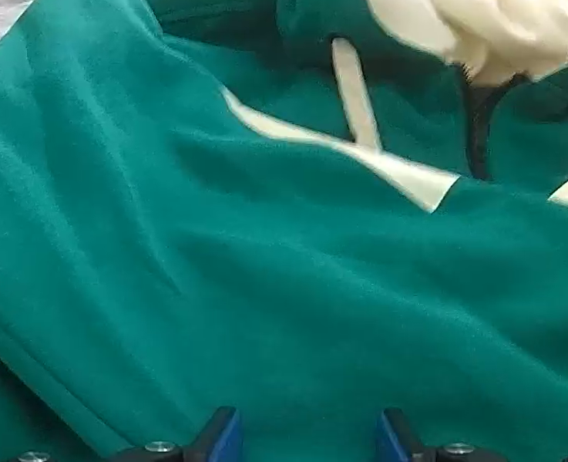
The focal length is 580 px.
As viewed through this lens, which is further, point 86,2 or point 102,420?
point 86,2

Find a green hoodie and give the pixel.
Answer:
[312, 266]

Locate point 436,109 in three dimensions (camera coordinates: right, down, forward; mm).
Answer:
(93, -76, 342)

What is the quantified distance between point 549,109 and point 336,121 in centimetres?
14.4

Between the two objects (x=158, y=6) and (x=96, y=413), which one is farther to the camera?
(x=158, y=6)

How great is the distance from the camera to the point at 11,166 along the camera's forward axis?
19.5cm

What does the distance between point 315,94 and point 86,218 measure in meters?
0.178

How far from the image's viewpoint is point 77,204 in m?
0.202

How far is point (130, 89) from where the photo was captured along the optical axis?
10.44 inches

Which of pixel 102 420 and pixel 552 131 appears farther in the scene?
pixel 552 131

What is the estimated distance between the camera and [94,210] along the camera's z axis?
7.94 inches

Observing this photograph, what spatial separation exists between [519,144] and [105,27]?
25.2 cm

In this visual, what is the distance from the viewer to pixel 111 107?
0.248m

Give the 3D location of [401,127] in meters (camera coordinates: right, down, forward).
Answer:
(0.067, -0.061, 0.328)

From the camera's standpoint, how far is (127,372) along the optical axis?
16.0cm

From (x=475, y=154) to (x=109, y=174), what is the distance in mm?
225

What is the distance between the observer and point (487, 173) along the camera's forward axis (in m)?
0.330

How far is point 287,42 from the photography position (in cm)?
34.7
